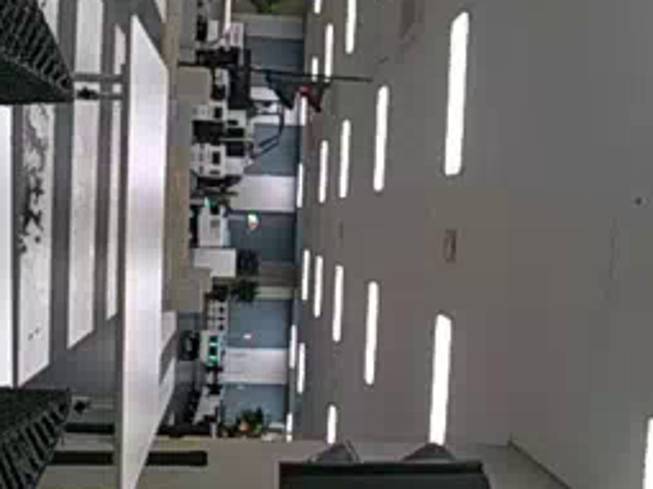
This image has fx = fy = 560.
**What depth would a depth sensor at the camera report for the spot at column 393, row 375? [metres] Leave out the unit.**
6.04

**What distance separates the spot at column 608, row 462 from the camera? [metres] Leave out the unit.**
2.61

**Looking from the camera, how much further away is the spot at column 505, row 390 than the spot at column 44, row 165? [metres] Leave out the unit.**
0.92

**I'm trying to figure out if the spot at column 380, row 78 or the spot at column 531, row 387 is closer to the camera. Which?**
spot at column 531, row 387

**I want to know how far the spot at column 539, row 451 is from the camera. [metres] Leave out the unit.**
3.20

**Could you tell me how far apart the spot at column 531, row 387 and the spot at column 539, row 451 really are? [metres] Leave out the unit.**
0.35

